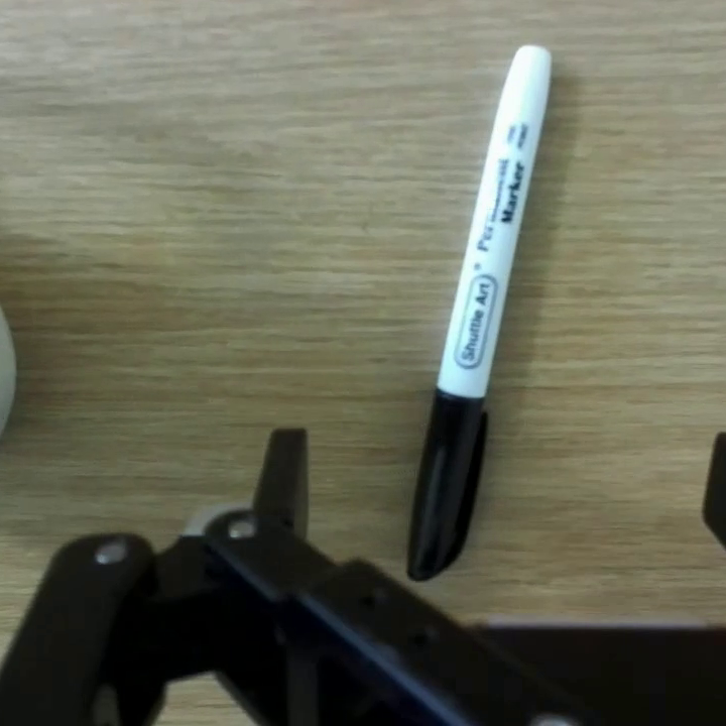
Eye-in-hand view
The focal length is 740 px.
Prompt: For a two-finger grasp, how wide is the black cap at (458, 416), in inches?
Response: 0.6 inches

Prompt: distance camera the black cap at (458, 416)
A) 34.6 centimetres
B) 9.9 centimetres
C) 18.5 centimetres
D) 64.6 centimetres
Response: C

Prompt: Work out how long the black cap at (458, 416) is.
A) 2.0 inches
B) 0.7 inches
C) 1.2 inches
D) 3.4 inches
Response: A

